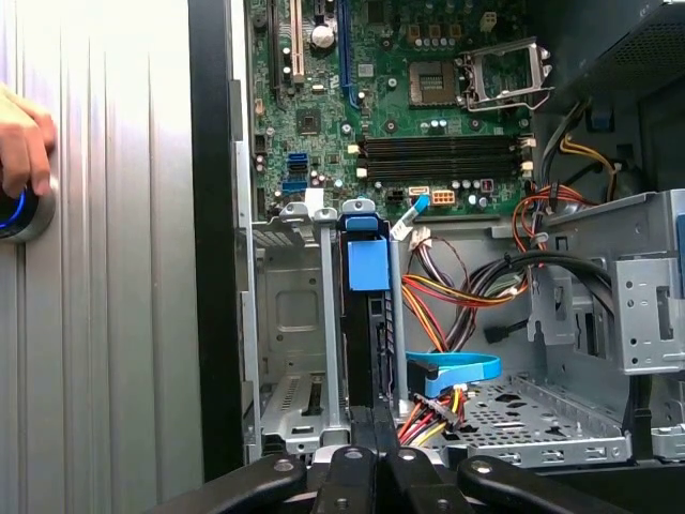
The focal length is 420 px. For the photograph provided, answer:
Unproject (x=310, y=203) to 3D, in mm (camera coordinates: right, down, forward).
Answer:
(-23, -42, 304)

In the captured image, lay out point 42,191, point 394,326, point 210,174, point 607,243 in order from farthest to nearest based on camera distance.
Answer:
point 42,191
point 607,243
point 394,326
point 210,174

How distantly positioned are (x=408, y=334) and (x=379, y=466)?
0.263 metres

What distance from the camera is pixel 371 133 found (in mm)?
368

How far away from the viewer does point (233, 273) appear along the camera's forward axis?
20.5 centimetres

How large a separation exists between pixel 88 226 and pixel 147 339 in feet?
0.378

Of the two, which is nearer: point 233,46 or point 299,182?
point 233,46

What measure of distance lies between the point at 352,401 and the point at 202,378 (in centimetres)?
7.8

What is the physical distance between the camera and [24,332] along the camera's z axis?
37.5 cm

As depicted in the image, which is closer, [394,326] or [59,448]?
[394,326]

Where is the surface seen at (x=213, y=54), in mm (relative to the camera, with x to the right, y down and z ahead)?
(-64, -104, 209)

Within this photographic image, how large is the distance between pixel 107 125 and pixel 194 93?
227 mm

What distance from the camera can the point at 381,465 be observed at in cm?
11.6

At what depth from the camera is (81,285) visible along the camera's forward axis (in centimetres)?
37.5

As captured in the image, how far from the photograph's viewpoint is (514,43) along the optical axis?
356 mm

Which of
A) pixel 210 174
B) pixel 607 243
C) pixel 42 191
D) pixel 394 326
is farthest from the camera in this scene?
pixel 42 191

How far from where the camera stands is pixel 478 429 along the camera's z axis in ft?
0.858

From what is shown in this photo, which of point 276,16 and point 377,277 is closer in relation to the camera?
point 377,277

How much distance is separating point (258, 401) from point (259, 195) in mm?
198

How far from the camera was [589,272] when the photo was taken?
0.281 metres

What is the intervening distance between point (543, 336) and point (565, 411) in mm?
63

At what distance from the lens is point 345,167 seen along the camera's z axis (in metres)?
0.366

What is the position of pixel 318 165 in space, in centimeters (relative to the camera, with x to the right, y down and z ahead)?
(-2.1, -8.4, 36.5)
